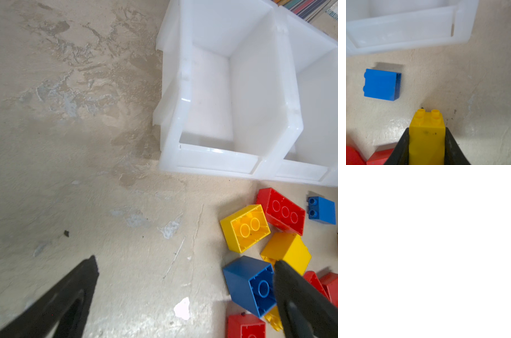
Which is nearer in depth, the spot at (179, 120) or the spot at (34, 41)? The spot at (179, 120)
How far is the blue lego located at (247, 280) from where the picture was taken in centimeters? 17 cm
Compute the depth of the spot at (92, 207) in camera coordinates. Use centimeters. 17 cm
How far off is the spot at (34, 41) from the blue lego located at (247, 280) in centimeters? 28 cm
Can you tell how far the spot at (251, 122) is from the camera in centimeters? 21 cm
